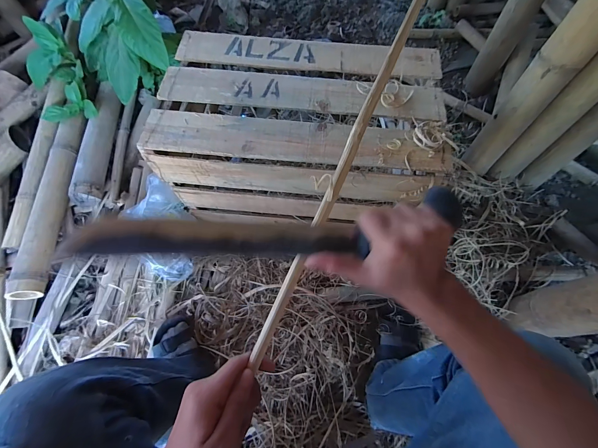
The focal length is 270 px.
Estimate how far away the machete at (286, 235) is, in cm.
27.4
